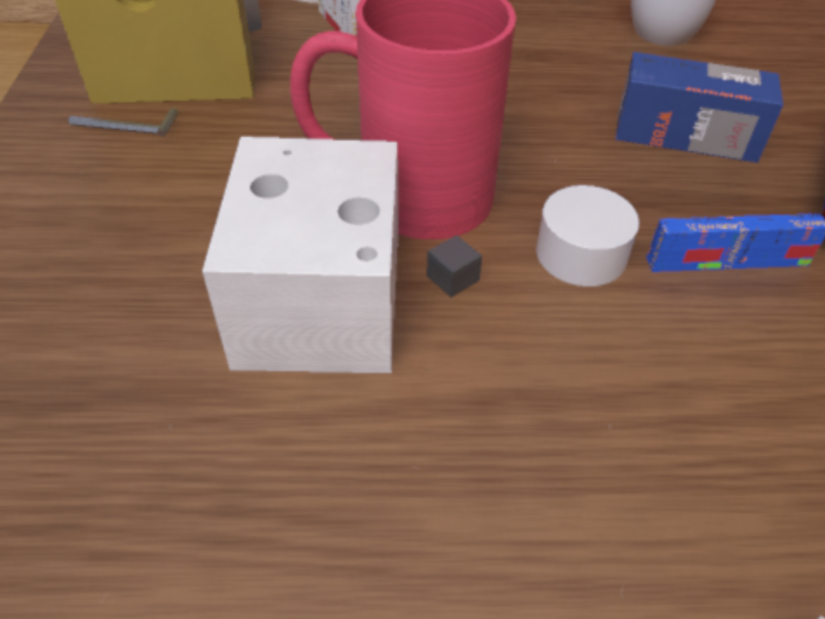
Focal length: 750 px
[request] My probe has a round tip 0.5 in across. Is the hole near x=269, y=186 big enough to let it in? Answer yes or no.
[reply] Yes
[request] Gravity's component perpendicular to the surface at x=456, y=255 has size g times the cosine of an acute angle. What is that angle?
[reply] 1 degree
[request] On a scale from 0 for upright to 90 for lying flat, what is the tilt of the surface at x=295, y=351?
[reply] 0 degrees
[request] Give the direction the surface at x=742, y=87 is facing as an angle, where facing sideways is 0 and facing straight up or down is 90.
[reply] 89 degrees
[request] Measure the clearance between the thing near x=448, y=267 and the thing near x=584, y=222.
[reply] 1.4 in
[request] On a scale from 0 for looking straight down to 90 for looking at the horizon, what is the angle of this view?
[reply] 42 degrees
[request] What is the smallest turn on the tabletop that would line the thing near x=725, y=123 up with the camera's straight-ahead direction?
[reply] 77 degrees
